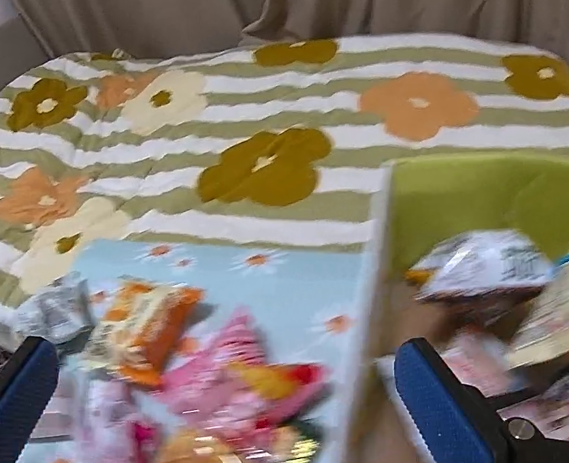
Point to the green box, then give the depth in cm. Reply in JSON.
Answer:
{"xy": [507, 191], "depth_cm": 33.3}

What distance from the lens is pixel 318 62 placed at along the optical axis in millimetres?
1114

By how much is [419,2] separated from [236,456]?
139.6 centimetres

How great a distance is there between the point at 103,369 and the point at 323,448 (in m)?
0.25

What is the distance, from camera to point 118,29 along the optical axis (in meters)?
1.46

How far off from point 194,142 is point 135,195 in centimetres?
21.2

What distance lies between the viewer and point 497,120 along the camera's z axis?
2.725ft

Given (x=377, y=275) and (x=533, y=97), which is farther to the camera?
(x=533, y=97)

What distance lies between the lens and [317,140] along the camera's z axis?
2.907 feet

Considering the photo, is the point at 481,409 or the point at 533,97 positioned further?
the point at 533,97

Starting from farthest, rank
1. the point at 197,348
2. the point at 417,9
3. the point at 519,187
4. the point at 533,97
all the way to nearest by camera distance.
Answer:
the point at 417,9 > the point at 533,97 > the point at 197,348 > the point at 519,187

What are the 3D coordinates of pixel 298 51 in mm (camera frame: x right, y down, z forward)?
(57, -561, 1171)

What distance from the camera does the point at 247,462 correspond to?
10.48 inches

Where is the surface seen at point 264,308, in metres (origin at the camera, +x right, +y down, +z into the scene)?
(-0.020, 0.080, 0.415)

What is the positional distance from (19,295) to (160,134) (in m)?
0.56

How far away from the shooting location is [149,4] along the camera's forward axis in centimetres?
133.8

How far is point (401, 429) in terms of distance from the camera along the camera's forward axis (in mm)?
299

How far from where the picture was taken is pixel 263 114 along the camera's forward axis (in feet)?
3.30
